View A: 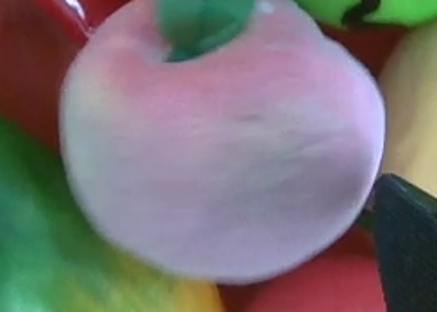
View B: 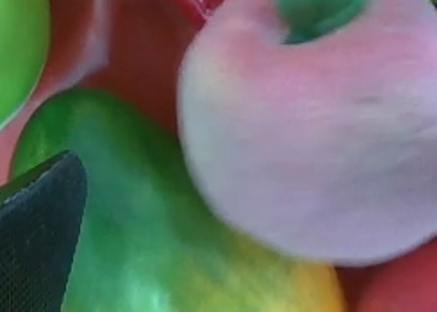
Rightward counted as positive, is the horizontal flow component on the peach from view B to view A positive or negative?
negative
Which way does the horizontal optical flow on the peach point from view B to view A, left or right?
left
